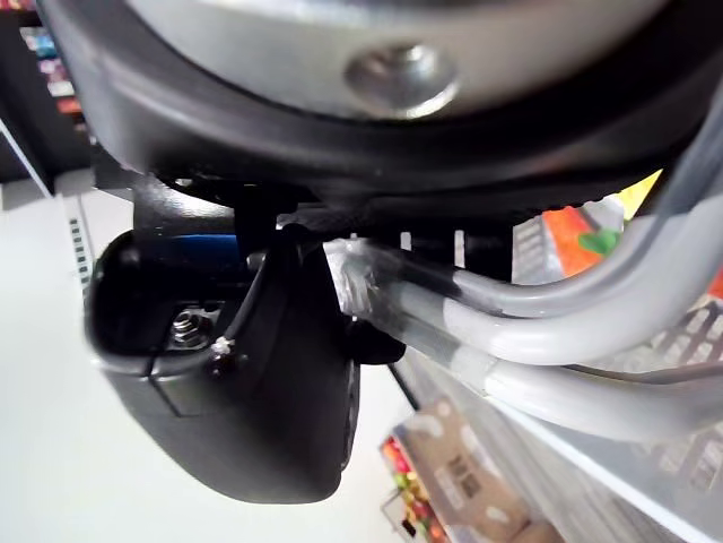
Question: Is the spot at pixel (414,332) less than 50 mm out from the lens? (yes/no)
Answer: no

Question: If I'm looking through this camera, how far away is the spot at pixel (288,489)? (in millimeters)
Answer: 73 mm

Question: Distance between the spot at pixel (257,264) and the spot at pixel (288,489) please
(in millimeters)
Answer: 49 mm

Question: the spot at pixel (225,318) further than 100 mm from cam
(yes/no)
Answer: no

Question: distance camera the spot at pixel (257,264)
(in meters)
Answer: 0.06 m

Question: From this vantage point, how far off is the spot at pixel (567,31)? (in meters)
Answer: 0.04 m

